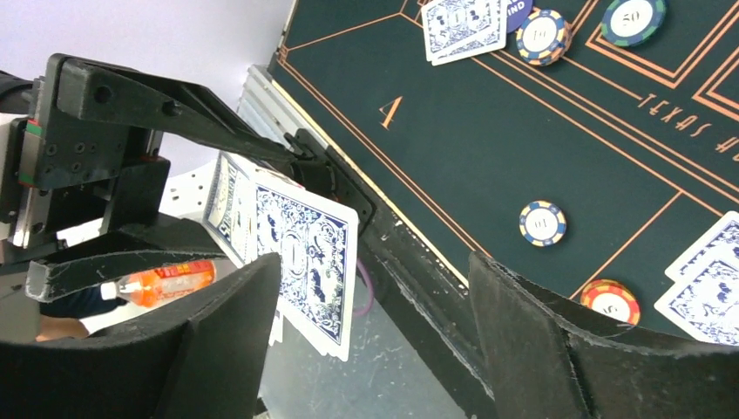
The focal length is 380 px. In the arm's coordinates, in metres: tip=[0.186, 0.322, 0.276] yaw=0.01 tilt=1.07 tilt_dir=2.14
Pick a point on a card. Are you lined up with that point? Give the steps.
Card: pixel (719, 237)
Spot straight below the gripper: (574, 248)
Offset right in the image ≈ 0.097 m
Offset up in the image ≈ 0.013 m
Image right, in the arm's axes = (cos(yaw), sin(yaw)) = (cos(0.01), sin(0.01)) = (1.000, 0.010)
Image up, in the arm's axes = (-sin(yaw), cos(yaw)) = (-0.010, 1.000)
Move = offset right × image right + offset up × image up = 0.097 × (1.000, 0.010) + 0.013 × (-0.010, 1.000) = (0.097, 0.014) m
Goal = tip + move = (0.186, 0.322) + (0.097, 0.014) = (0.283, 0.336) m
Distance to move = √(0.097² + 0.014²) = 0.098 m
Lined up (within 0.02 m)? 0.098 ≥ 0.02, so no
